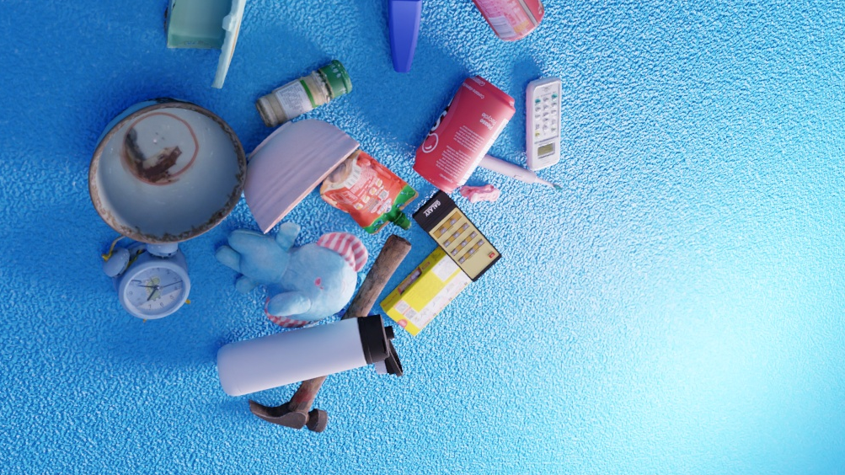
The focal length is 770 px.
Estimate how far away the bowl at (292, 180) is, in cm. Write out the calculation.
Edge pixels: (258, 227), (352, 138)
True size parallel to the image plane: about 14.7 cm
Size in the image = sqrt((352 - 258)^2 + (227 - 138)^2) = 129 px
Depth = focal length * true size / size in the image = 770 * 14.7 / 129 = 87.7 cm
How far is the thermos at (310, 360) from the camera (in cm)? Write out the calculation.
Edge pixels: (217, 368), (392, 345)
True size parallel to the image plane: about 23.3 cm
Size in the image = sqrt((392 - 217)^2 + (368 - 345)^2) = 177 px
Depth = focal length * true size / size in the image = 770 * 23.3 / 177 = 101.4 cm
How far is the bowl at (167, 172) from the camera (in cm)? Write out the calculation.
Edge pixels: (88, 172), (244, 172)
True size parallel to the image plane: about 16.7 cm
Size in the image = 244 - 88 = 156 px
Depth = focal length * true size / size in the image = 770 * 16.7 / 156 = 82.4 cm
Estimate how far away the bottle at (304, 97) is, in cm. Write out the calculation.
Edge pixels: (261, 116), (347, 72)
True size parallel to the image plane: about 11.1 cm
Size in the image = sqrt((347 - 261)^2 + (116 - 72)^2) = 97 px
Depth = focal length * true size / size in the image = 770 * 11.1 / 97 = 88.1 cm
